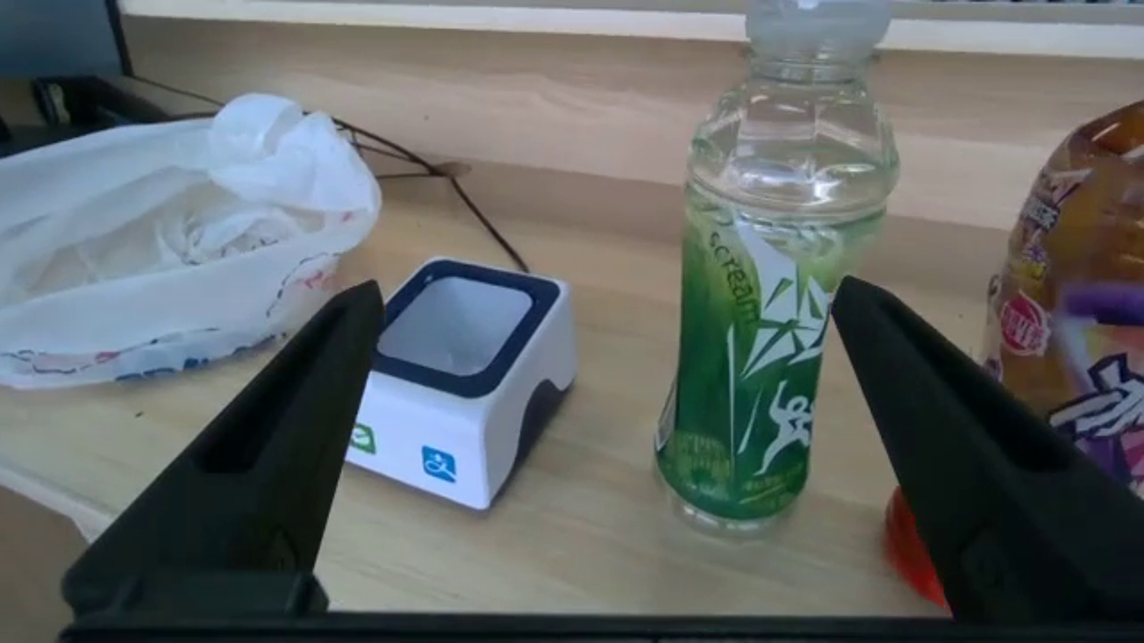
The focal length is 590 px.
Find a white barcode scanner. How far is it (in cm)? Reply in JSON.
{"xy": [462, 374], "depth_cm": 26.7}
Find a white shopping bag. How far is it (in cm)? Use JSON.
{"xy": [170, 233], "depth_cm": 49.7}
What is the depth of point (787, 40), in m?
0.158
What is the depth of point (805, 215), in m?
0.169
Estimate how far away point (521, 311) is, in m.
0.299
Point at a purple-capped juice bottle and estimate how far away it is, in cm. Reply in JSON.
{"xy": [1076, 340], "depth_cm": 15.6}
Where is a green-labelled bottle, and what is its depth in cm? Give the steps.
Location: (771, 284)
Endpoints: (683, 251), (848, 271)
Apparent size = sqrt((848 - 683)^2 + (271 - 251)^2) = 166 px
Physical size: about 5.3 cm
Distance from the camera = focal length * physical size / apparent size = 590 * 5.3 / 166 = 18.8 cm
